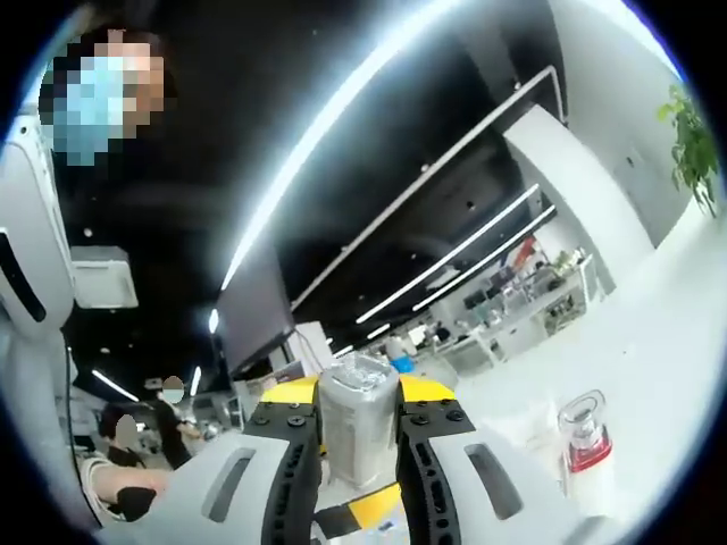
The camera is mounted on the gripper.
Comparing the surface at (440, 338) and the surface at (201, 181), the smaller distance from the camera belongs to the surface at (201, 181).
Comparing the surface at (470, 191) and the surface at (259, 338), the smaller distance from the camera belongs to the surface at (259, 338).
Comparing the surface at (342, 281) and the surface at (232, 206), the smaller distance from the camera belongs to the surface at (232, 206).
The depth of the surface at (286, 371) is 0.71 meters.
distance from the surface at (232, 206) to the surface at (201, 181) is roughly 0.44 meters
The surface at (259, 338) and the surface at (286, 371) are 0.15 meters apart.
